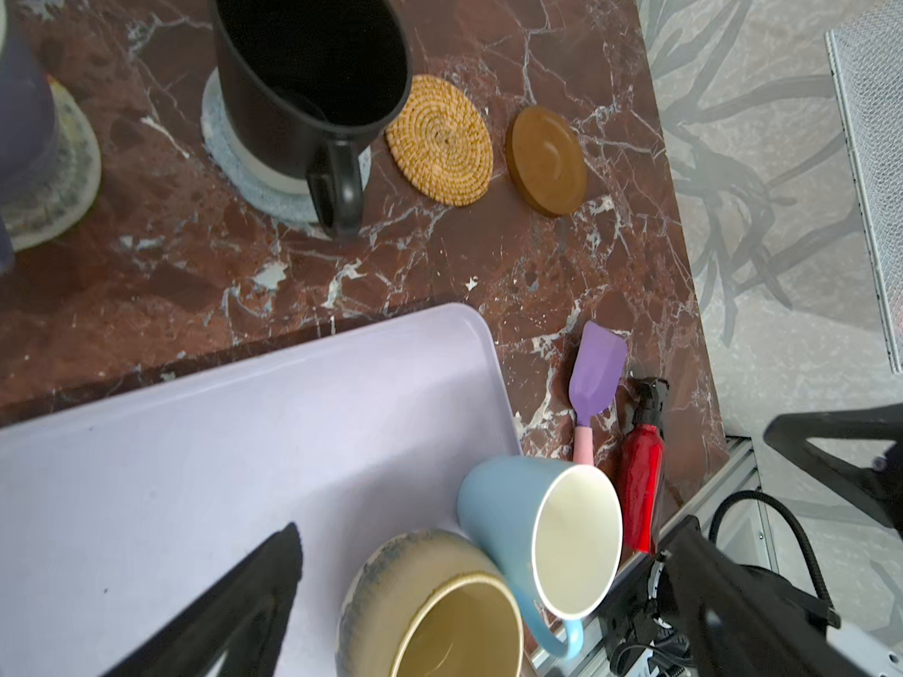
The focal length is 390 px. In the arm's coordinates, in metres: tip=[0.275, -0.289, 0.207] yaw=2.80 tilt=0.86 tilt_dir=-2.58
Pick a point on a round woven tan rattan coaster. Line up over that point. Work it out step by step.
Round woven tan rattan coaster: pixel (438, 136)
Going straight down, the gripper lands at: (303, 463)
Gap right in the picture: about 0.089 m
Gap up in the picture: about 0.248 m
Picture right, in the arm's axes = (cos(yaw), sin(yaw)) = (cos(2.80), sin(2.80)) = (-0.942, 0.335)
Picture up, in the arm's axes = (-sin(yaw), cos(yaw)) = (-0.335, -0.942)
Move = gap right * picture right + gap up * picture up = 0.089 * (-0.942, 0.335) + 0.248 * (-0.335, -0.942) = (-0.167, -0.204) m
Goal = tip + move = (0.275, -0.289) + (-0.167, -0.204) = (0.108, -0.493) m
Distance to move = sqrt((-0.167)^2 + (-0.204)^2) = 0.264 m
Already lined up (within 0.02 m)? 0.264 >= 0.02, so no
